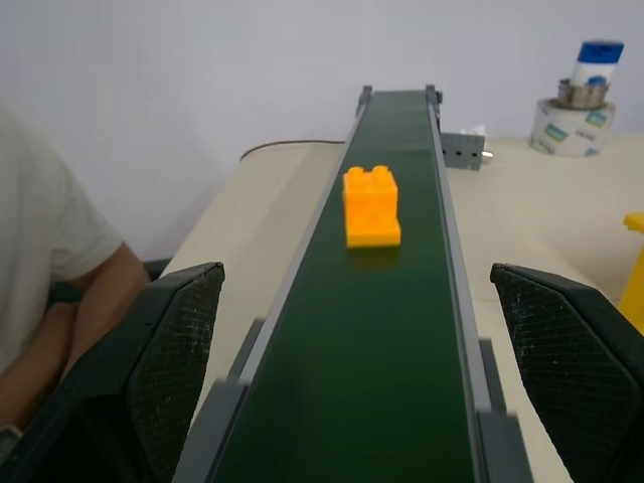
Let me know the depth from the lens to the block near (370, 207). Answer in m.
roughly 0.215 m
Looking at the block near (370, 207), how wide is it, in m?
roughly 0.029 m
